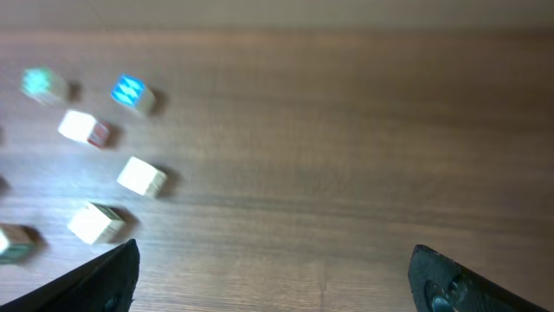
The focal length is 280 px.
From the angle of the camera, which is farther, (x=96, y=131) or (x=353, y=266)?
(x=96, y=131)

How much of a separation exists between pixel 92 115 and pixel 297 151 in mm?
260

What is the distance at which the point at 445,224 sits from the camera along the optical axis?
0.299 metres

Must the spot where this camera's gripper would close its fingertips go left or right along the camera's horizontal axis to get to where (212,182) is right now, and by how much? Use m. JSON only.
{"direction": "left", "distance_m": 0.070}

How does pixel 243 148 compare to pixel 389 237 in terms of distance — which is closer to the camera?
pixel 389 237

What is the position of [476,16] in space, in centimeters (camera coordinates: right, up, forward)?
(25.6, 17.5, 35.3)

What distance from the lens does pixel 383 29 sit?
0.377 meters

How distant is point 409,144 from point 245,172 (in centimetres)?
19.5

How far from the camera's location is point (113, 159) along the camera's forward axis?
1.087 ft

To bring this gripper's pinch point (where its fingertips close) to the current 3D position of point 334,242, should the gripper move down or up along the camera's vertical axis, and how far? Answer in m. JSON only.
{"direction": "down", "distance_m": 0.057}

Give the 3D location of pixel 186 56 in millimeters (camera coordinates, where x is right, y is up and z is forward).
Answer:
(-117, 131, 373)

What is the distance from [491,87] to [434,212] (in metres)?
0.182

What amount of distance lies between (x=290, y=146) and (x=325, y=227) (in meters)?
0.099

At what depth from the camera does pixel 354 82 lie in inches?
13.93

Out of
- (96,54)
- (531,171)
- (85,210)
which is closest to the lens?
(85,210)

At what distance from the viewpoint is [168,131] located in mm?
340

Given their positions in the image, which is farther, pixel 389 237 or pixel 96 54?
pixel 96 54

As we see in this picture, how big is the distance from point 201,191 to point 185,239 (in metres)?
0.053

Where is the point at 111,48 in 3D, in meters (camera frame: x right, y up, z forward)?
(-0.223, 0.144, 0.380)

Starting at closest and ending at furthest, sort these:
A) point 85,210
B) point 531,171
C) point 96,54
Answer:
point 85,210 → point 531,171 → point 96,54

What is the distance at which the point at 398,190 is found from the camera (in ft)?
1.021

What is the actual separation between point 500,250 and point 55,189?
494 mm

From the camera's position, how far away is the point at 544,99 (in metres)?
0.340

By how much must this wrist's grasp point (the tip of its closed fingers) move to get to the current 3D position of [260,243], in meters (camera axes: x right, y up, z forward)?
(-0.014, -0.059, 0.204)

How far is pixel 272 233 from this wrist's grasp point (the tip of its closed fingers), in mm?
212

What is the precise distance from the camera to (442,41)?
0.371m

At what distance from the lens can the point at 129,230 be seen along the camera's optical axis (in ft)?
1.005
